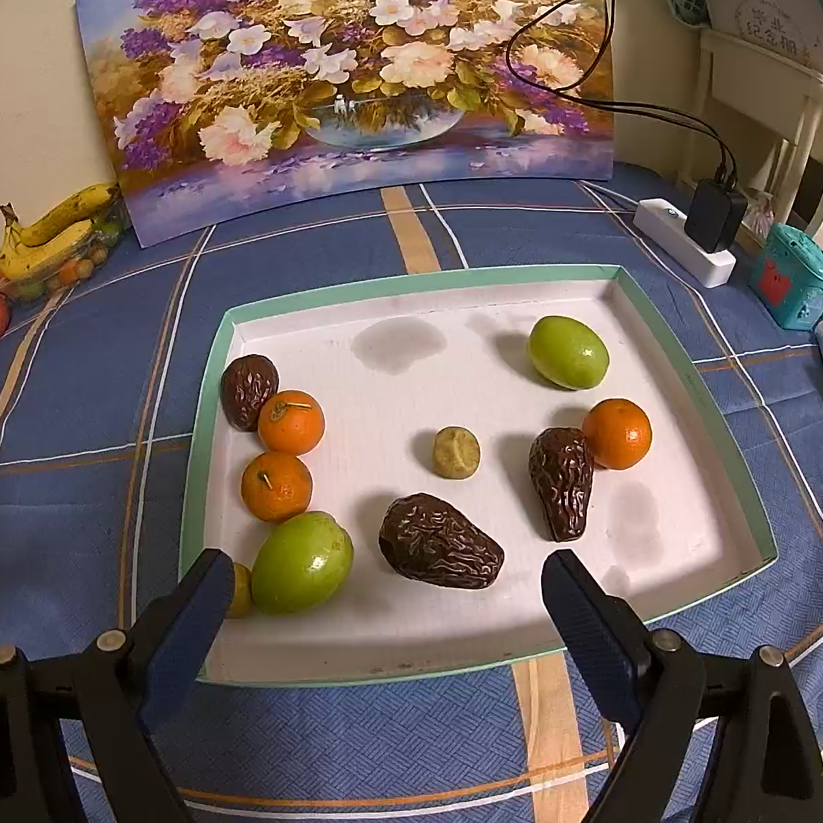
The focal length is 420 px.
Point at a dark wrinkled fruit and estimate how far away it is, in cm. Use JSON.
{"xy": [426, 538], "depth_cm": 16.8}
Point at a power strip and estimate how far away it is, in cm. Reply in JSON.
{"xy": [658, 218], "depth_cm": 31.0}
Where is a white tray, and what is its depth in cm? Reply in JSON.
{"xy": [407, 357], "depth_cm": 26.0}
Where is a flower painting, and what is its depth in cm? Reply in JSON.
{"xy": [244, 92], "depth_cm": 30.2}
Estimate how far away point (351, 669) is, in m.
0.168
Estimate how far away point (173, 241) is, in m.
0.399
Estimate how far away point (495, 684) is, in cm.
15.9
